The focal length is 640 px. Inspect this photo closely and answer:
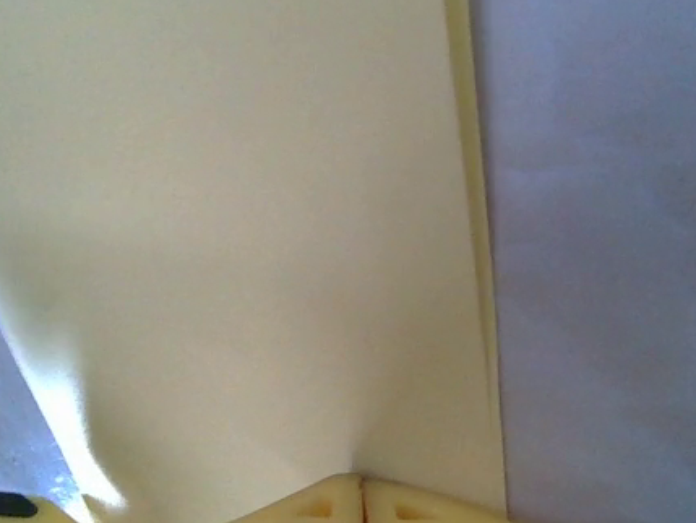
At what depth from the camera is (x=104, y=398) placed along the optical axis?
118 mm

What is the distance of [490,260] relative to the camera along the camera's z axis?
64 millimetres

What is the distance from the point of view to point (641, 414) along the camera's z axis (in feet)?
0.201

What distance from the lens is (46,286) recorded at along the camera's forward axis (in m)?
0.115

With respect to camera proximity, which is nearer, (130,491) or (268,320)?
(268,320)

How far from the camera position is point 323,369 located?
0.270ft

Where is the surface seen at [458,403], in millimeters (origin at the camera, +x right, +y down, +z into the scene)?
(13, 16, 73)

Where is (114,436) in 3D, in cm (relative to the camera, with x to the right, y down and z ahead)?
(-4.4, 3.3, 12.1)

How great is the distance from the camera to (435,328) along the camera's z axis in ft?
0.231

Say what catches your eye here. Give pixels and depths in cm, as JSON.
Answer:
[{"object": "paper", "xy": [208, 163], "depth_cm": 8.1}]

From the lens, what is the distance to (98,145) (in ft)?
0.301

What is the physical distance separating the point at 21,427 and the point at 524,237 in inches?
5.20

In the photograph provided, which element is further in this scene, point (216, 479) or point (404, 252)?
point (216, 479)

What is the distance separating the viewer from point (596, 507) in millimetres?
68

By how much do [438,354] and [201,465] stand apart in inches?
2.19

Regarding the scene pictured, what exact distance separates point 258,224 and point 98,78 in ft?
0.101

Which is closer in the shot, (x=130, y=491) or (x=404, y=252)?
(x=404, y=252)

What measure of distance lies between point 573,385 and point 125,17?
6.8 centimetres
